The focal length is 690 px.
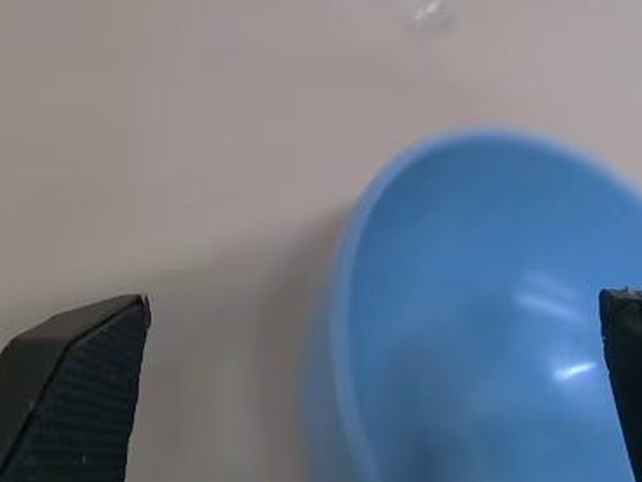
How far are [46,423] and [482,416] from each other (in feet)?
0.500

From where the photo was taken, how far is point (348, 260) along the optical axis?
15.8 cm

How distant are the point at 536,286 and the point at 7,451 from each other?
0.606ft

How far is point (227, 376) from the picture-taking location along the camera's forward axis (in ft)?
0.560

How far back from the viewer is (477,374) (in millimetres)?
203

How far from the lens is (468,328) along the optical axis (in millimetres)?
207

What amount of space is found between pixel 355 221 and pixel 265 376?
1.85 inches

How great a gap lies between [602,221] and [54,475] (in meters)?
0.189

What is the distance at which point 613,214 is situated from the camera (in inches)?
8.42

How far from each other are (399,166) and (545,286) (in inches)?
3.00

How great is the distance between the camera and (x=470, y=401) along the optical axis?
0.197m

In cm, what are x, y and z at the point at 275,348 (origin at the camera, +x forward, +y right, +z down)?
(18.3, -1.2, 2.9)

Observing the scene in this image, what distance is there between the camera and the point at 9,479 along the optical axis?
0.060 metres

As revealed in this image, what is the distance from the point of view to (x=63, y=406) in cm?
7.1

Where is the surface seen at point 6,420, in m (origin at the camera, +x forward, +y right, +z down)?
(0.065, -0.030, 0.017)

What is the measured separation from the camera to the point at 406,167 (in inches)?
6.92

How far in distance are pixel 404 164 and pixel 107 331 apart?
0.106 metres

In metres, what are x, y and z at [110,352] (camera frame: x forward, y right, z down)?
(0.086, -0.027, 0.014)
